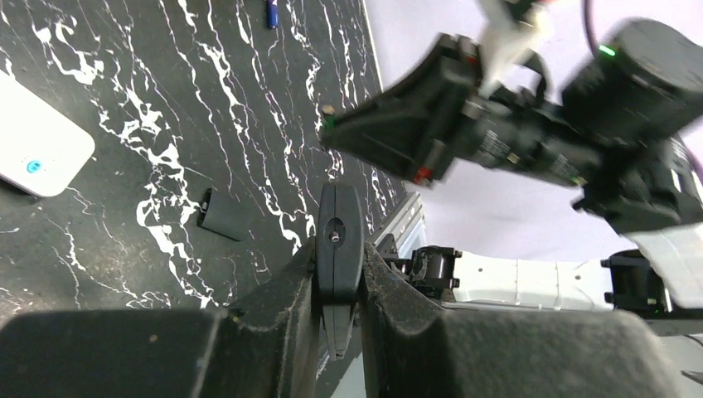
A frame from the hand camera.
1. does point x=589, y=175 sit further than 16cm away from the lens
Yes.
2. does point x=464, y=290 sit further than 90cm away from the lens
No.
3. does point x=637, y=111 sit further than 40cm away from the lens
No.
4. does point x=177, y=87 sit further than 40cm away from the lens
No.
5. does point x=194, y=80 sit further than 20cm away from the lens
Yes.
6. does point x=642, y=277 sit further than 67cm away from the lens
No.
